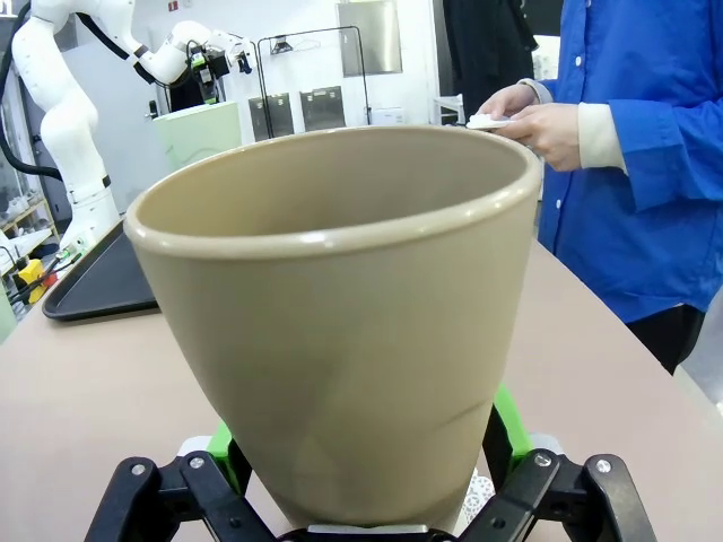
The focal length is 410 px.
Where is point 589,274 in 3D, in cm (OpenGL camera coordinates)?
(29.7, 0.9, -49.4)

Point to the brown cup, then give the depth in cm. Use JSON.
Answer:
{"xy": [339, 328], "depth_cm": 5.7}

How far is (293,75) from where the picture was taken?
3.686 metres

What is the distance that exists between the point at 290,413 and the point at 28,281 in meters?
0.969

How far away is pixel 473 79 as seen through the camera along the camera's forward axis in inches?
77.55

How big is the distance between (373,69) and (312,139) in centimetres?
424.7

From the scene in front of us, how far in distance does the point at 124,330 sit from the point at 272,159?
0.303m

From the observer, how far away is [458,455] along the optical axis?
87mm

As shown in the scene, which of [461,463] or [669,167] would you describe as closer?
[461,463]

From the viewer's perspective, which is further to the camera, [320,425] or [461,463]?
[461,463]

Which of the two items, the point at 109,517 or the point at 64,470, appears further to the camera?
the point at 64,470

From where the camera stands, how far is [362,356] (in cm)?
6.0

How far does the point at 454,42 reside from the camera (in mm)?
2121

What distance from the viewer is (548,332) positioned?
266 millimetres

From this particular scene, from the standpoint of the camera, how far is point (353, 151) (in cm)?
11.3

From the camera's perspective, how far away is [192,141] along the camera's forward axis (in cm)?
39.4

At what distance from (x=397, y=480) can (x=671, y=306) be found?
527 millimetres

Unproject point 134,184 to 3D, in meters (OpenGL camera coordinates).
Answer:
(-2.532, 1.060, -3.893)
